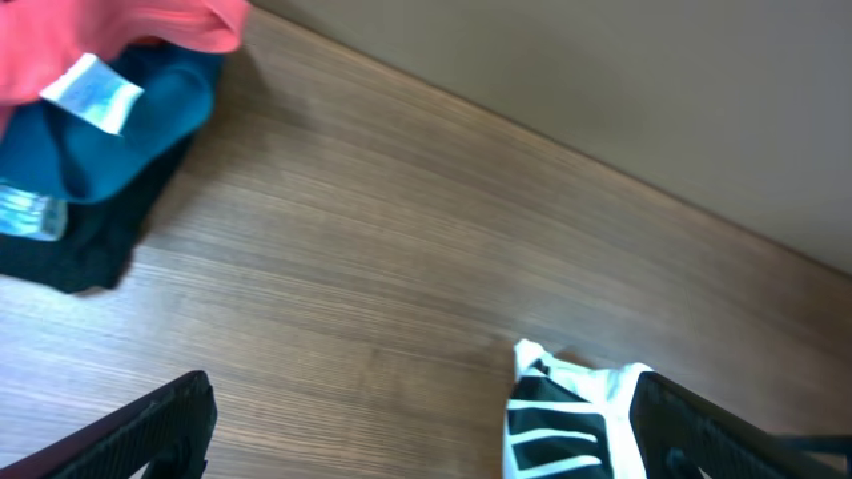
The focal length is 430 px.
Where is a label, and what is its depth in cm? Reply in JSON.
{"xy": [89, 92], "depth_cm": 24.8}
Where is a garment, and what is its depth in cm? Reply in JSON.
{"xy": [69, 161], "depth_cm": 26.2}
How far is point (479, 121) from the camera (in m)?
0.484
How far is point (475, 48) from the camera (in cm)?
40.5
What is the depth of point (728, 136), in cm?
43.3
